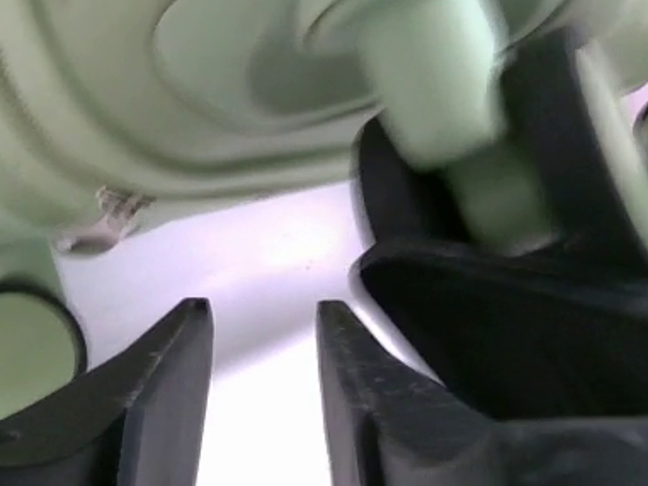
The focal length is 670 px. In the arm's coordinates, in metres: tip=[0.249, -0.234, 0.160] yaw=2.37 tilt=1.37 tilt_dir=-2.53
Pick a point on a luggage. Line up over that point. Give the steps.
Luggage: pixel (114, 16)
Where the gripper would land: (261, 311)
Error right in the image ≈ -0.044 m
Error up in the image ≈ 0.057 m
Image right, in the arm's axes = (cos(yaw), sin(yaw)) = (cos(2.37), sin(2.37)) = (-0.717, 0.697)
Image up, in the arm's axes = (-sin(yaw), cos(yaw)) = (-0.697, -0.717)
Move = error right × image right + error up × image up = -0.044 × (-0.717, 0.697) + 0.057 × (-0.697, -0.717) = (-0.008, -0.072) m
New position = tip + move = (0.249, -0.234) + (-0.008, -0.072) = (0.241, -0.306) m
Distance to move = √((-0.008)² + (-0.072)²) = 0.072 m
Lined up already (within 0.02 m)? 0.072 ≥ 0.02, so no
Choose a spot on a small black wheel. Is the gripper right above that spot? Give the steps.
Small black wheel: pixel (4, 344)
Where the gripper would land: (261, 311)
Error right in the image ≈ -0.009 m
Error up in the image ≈ 0.018 m (measured parallel to the ground, though from here the point appears below the landing spot)
Image right, in the arm's axes = (cos(yaw), sin(yaw)) = (cos(2.37), sin(2.37)) = (-0.717, 0.697)
Image up, in the arm's axes = (-sin(yaw), cos(yaw)) = (-0.697, -0.717)
Move = error right × image right + error up × image up = -0.009 × (-0.717, 0.697) + 0.018 × (-0.697, -0.717) = (-0.006, -0.019) m
New position = tip + move = (0.249, -0.234) + (-0.006, -0.019) = (0.243, -0.253) m
Distance to move = √((-0.006)² + (-0.019)²) = 0.01992 m
Lined up (within 0.02 m)? 0.01992 < 0.02, so yes
